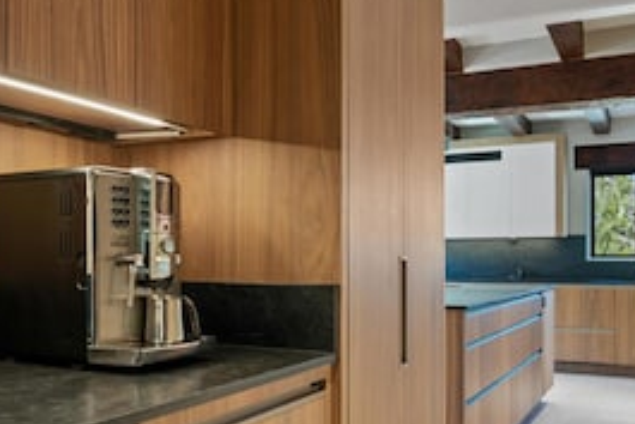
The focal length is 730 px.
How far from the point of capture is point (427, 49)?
2350mm

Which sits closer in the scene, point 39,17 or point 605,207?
point 39,17

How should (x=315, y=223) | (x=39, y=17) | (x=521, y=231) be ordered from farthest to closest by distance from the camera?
1. (x=521, y=231)
2. (x=315, y=223)
3. (x=39, y=17)

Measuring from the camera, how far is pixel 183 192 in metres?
1.88

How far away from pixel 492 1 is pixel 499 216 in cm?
458

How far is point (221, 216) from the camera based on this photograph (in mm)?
1833

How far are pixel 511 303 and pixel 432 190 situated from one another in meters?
2.34

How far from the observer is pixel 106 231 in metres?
1.48

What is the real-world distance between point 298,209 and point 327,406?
46 cm

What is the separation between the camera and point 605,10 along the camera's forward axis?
4.02 meters

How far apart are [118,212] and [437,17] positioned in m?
1.39

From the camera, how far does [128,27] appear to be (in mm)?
1529

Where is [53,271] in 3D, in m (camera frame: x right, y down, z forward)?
(-0.56, 0.13, 1.49)

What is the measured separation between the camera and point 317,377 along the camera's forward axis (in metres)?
1.63

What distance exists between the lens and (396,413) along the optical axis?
6.58 feet

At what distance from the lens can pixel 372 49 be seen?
1.91m

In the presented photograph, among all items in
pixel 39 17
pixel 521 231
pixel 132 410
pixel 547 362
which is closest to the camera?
pixel 132 410

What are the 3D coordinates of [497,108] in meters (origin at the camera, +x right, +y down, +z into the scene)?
(1.41, -0.81, 6.09)

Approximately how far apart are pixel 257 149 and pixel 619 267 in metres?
7.37

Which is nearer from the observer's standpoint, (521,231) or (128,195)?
(128,195)

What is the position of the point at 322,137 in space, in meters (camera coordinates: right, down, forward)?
(0.00, -0.17, 1.71)

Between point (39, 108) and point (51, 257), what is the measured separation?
39 cm

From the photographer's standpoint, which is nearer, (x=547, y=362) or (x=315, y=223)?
(x=315, y=223)
